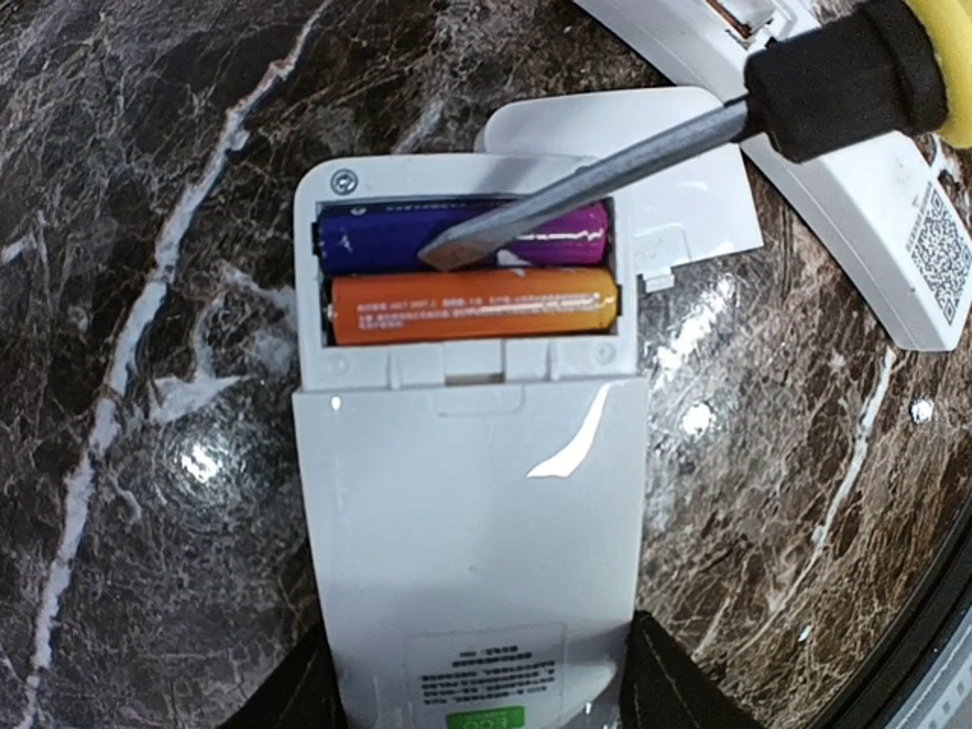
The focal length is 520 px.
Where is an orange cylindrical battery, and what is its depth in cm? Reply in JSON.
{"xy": [508, 302], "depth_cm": 7.5}
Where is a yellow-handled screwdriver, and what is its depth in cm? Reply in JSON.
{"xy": [828, 102], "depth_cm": 3.5}
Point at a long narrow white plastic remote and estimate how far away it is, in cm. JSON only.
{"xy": [872, 198], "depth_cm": 8.7}
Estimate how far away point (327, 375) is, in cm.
7.4
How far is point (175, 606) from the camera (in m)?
0.091
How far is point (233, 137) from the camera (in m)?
0.088
